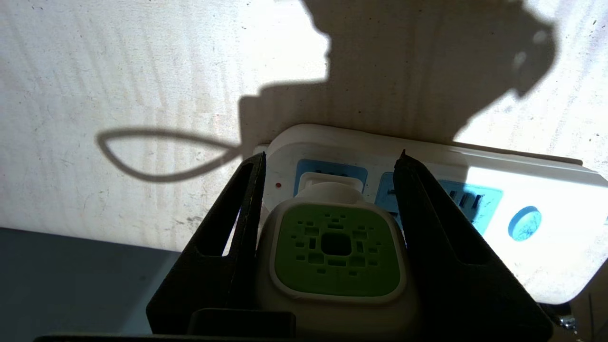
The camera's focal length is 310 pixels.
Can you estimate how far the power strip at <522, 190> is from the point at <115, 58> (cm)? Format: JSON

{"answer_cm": 21.9}

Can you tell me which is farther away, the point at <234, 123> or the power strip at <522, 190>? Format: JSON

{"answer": "point at <234, 123>"}

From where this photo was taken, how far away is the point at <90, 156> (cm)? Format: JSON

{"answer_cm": 19.9}

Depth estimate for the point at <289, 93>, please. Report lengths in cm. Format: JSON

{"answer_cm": 16.2}

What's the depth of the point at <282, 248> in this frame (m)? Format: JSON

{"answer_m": 0.085}

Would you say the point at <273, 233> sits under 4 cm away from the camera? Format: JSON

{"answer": false}

